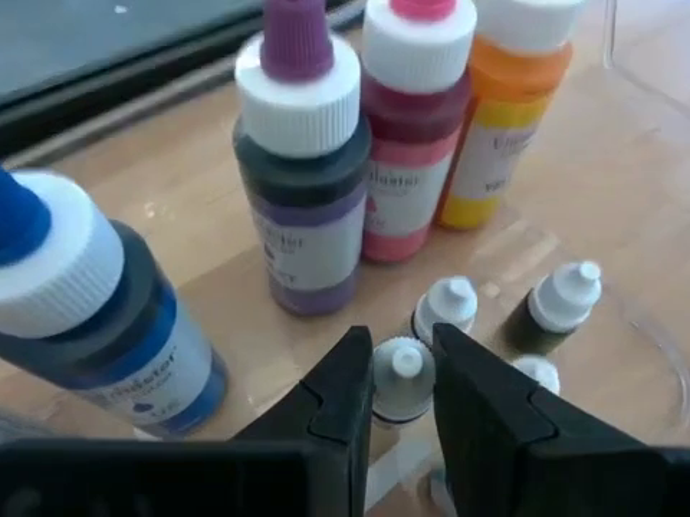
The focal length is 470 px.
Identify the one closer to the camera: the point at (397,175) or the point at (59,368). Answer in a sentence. Of the point at (397,175) and the point at (59,368), the camera is closer to the point at (59,368).
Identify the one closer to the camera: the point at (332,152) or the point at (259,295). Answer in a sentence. Of the point at (332,152) and the point at (259,295), the camera is closer to the point at (332,152).
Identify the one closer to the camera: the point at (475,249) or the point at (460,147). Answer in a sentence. Of the point at (475,249) and the point at (460,147), the camera is closer to the point at (460,147).
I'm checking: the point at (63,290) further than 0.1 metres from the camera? No
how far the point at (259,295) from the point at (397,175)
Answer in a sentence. As the crow flies, the point at (259,295) to the point at (397,175) is 0.083 metres.
